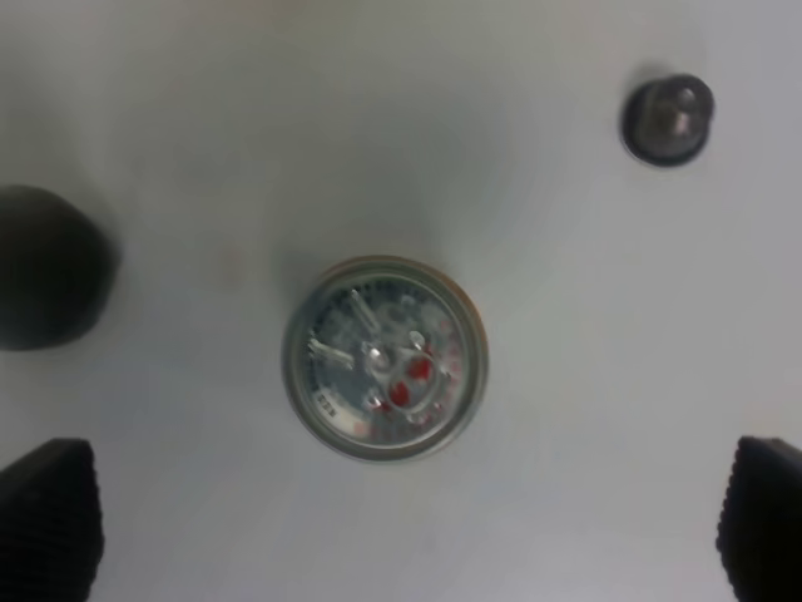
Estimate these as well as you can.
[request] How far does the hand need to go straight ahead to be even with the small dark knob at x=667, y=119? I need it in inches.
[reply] 8.0 inches
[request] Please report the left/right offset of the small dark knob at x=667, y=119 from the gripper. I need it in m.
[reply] 0.107 meters right
